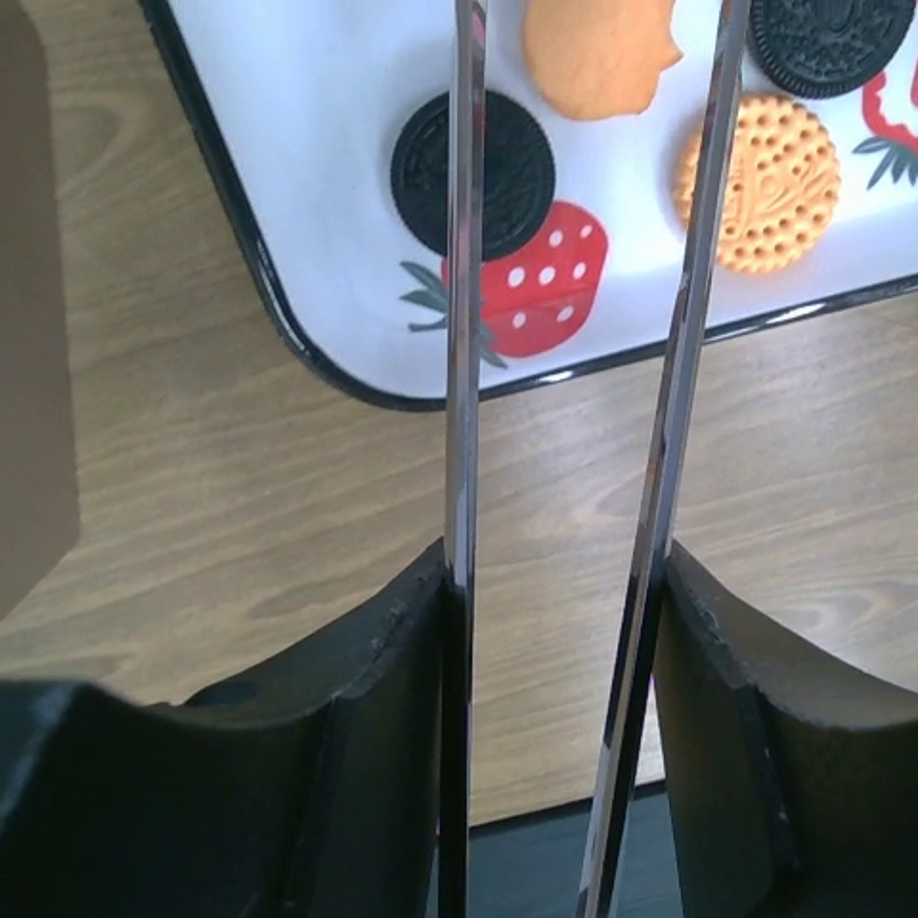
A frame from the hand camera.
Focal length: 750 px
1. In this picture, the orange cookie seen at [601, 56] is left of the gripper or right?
right
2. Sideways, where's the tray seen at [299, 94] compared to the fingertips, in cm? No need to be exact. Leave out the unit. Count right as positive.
-7
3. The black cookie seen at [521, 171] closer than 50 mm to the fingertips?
no
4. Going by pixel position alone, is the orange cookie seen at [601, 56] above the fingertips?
yes
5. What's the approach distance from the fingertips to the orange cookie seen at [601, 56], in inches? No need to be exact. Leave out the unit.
5
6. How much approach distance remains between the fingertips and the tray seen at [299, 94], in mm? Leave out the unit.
127
